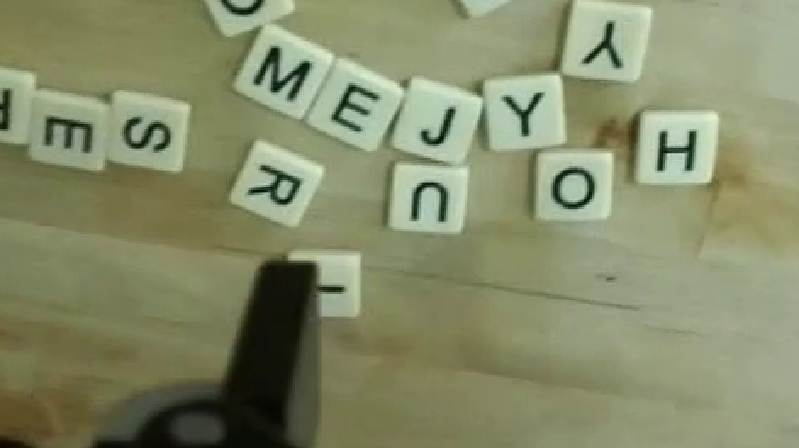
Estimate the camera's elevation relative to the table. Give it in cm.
27.8
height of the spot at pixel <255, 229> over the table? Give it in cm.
0.0
